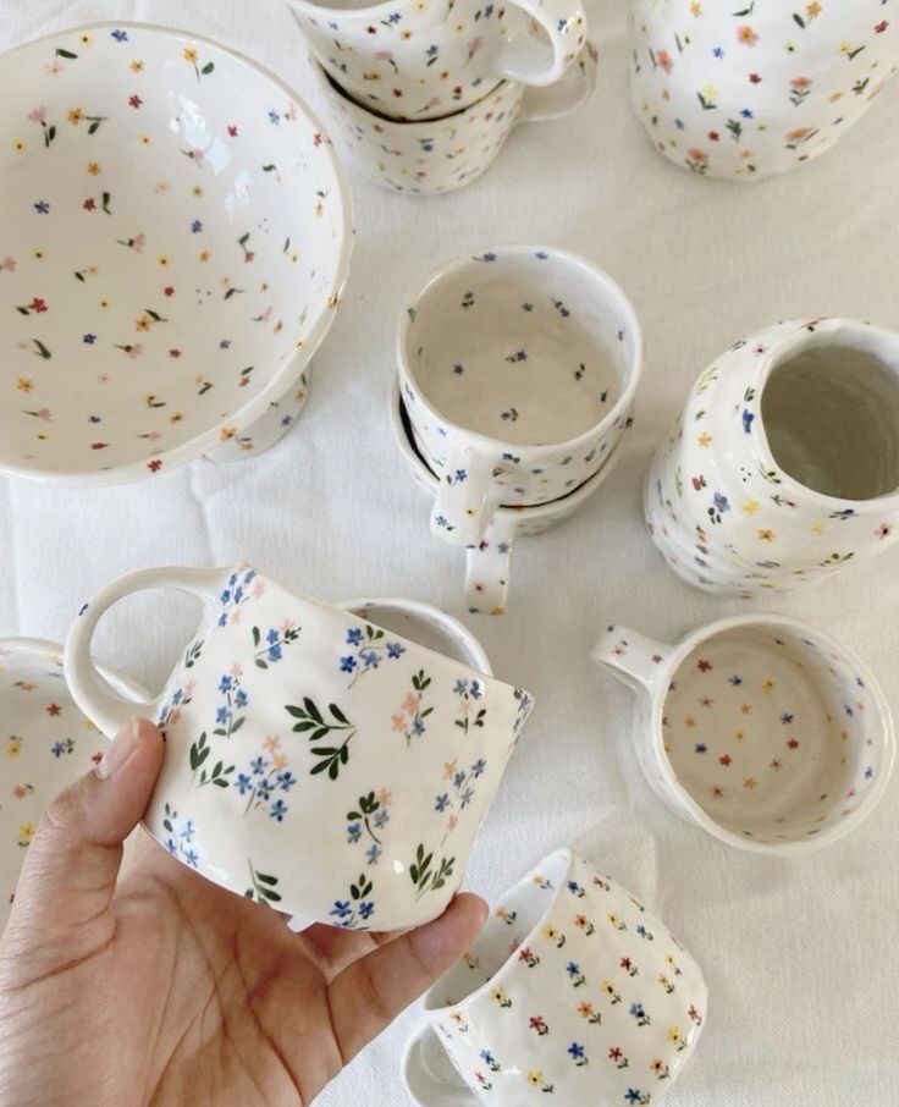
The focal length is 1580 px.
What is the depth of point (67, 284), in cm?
50.8
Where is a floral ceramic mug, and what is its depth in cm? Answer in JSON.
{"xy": [310, 749], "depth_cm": 38.7}
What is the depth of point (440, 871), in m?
0.406
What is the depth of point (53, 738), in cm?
52.3
